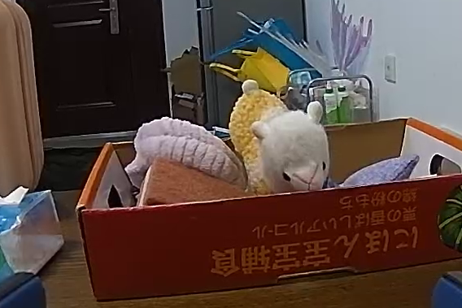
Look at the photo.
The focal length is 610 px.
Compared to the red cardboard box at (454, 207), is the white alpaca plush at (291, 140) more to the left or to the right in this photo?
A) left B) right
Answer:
A)
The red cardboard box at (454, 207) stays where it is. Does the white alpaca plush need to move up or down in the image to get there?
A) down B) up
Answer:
A)
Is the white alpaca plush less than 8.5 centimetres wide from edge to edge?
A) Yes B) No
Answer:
A)
